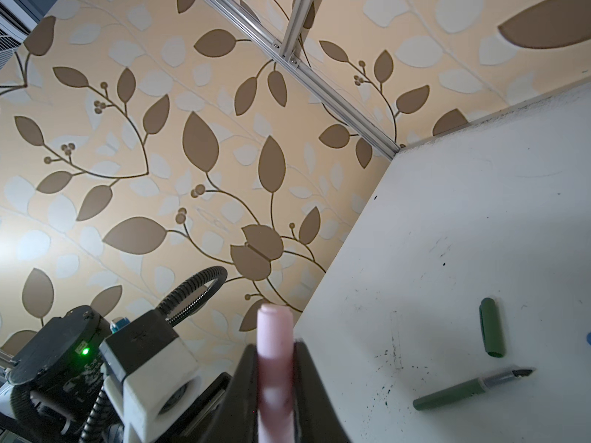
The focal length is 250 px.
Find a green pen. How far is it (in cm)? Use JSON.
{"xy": [479, 385], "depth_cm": 24.4}
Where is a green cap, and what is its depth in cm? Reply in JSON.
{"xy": [492, 331], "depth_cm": 26.0}
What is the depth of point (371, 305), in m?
0.453
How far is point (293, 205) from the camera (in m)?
0.742
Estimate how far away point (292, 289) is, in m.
0.744
